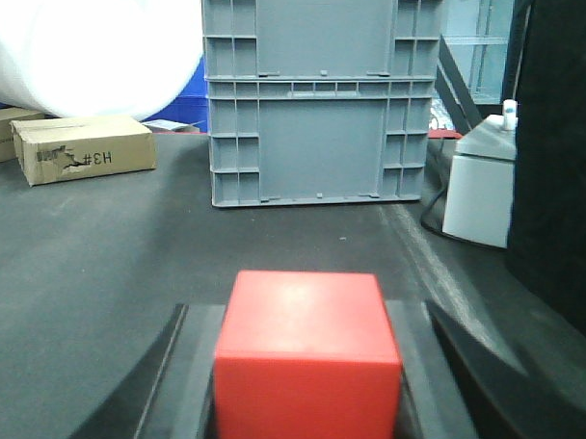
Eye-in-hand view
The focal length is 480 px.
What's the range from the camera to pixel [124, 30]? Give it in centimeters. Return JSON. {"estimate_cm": 119.3}
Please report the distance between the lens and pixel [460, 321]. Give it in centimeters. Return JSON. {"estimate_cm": 55.3}
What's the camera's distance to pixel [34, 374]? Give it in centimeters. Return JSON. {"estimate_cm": 46.4}
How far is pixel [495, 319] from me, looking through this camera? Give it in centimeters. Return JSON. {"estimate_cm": 55.2}
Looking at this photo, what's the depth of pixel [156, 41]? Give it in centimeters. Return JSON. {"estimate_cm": 127.2}
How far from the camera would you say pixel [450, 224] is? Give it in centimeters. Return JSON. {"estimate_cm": 73.2}
